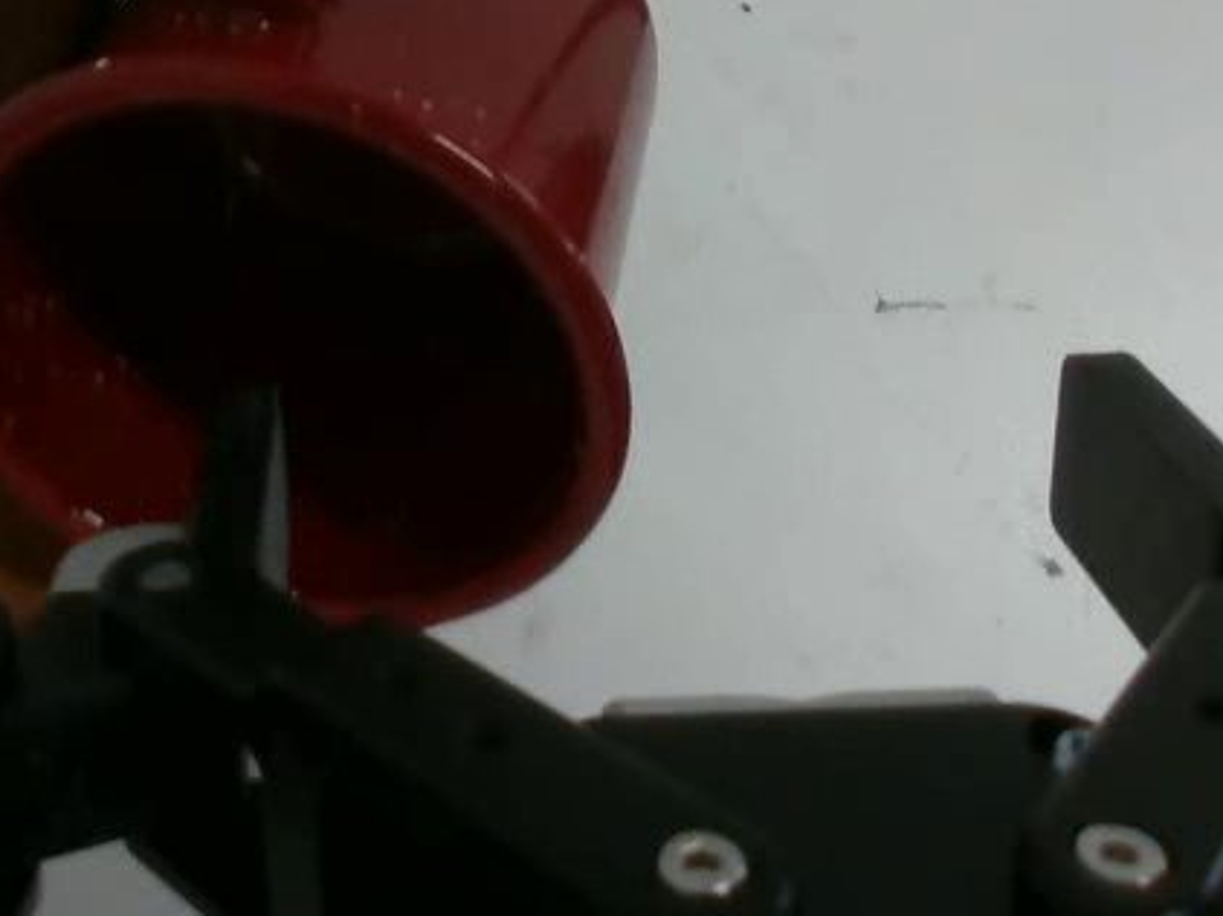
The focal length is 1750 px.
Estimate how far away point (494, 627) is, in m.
0.34
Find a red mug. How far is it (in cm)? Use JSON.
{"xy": [334, 169], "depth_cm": 30.5}
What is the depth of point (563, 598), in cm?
35.1
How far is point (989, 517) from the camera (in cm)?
40.9
